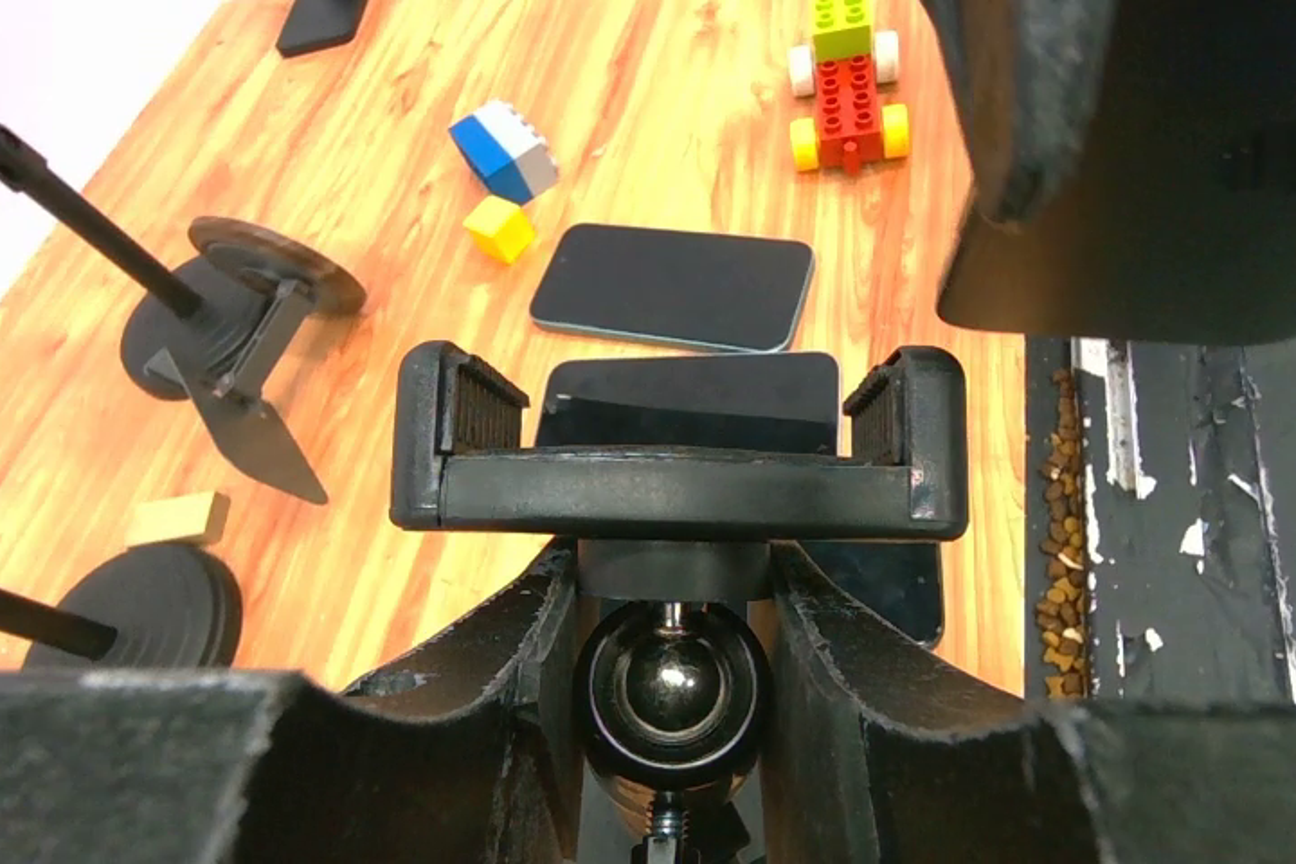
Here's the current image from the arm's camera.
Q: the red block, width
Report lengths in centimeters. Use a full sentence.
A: The red block has a width of 3.4 centimetres.
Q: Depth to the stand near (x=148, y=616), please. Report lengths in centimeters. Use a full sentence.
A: Relative to the camera, the stand near (x=148, y=616) sits at a depth of 37.1 centimetres.
